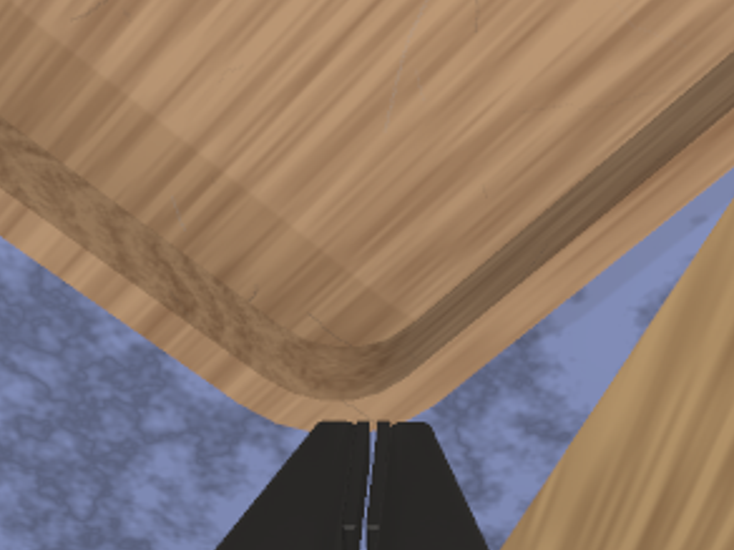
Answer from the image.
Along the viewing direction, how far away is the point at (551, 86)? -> about 16.4 cm
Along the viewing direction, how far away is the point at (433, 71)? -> about 16.5 cm
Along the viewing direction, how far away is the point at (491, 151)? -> about 17.2 cm
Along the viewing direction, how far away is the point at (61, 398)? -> about 21.2 cm
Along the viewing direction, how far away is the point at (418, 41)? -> about 16.3 cm
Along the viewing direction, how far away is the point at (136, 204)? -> about 18.3 cm
